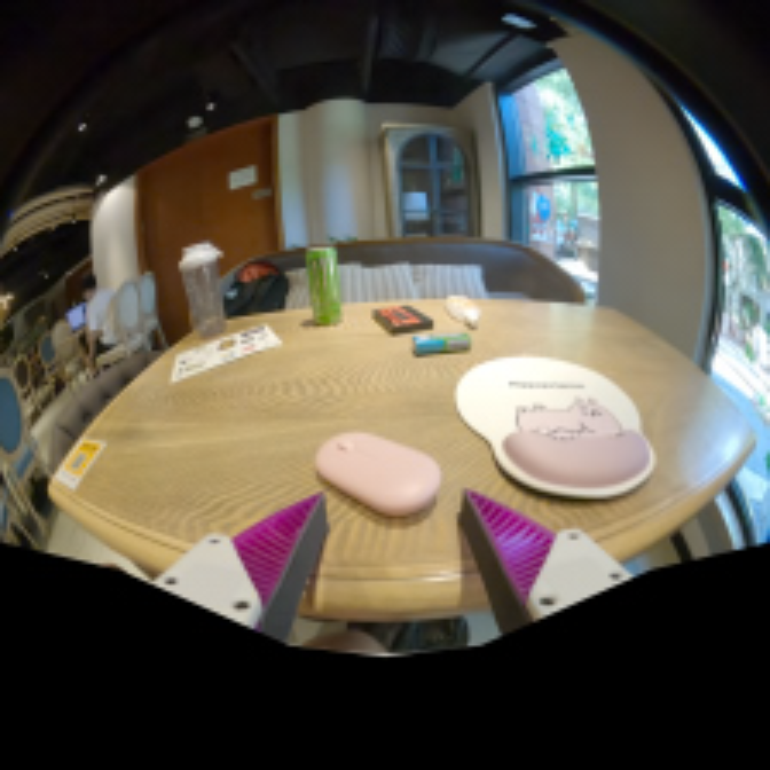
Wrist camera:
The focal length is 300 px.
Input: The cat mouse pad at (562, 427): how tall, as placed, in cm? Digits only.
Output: 2
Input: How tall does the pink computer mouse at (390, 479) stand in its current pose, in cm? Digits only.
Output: 2
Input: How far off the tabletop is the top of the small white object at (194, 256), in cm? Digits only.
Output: 20
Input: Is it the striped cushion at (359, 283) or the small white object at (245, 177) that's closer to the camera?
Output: striped cushion
